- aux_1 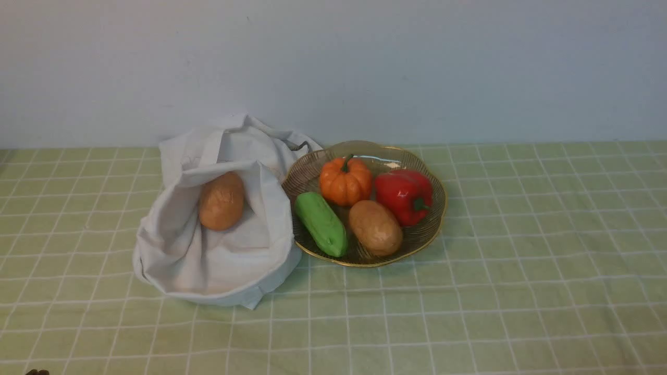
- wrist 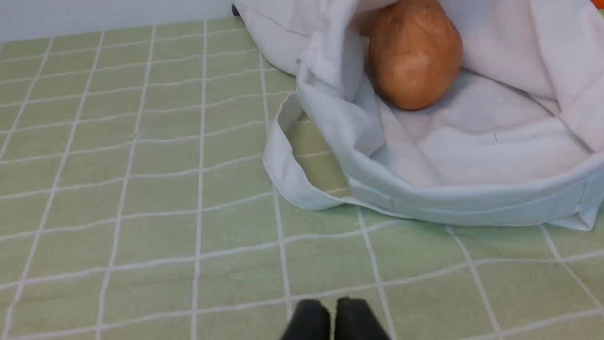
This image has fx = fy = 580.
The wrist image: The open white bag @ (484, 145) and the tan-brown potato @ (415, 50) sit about 75 mm from each other.
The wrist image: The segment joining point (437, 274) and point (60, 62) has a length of 372 mm.
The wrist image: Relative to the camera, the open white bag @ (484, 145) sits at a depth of 362 mm.
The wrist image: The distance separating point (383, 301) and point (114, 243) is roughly 154 mm.
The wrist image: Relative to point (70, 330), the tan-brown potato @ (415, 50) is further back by 94 mm.
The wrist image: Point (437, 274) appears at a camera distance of 290 mm.
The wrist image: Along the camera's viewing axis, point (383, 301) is 280 mm out.
